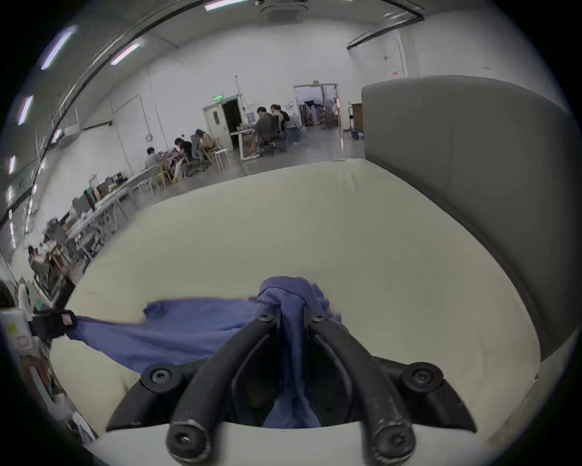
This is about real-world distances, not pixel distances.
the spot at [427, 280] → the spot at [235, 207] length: 75.0 cm
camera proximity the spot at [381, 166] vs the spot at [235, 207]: the spot at [235, 207]
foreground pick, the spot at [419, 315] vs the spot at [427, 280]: the spot at [419, 315]
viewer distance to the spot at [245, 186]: 95.4 cm
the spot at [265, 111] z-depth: 335.2 cm
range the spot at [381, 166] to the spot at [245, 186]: 81.6 cm
